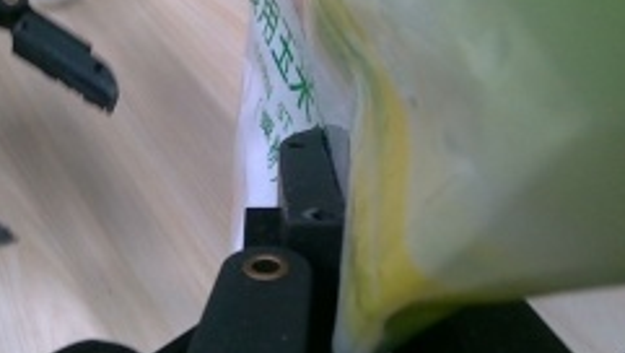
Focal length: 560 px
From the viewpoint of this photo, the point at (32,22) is 17.3 centimeters away.
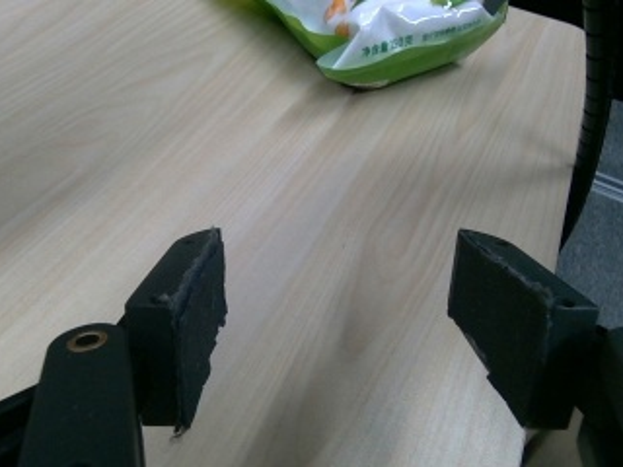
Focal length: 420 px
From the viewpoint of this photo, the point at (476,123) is 26.2 centimeters away.
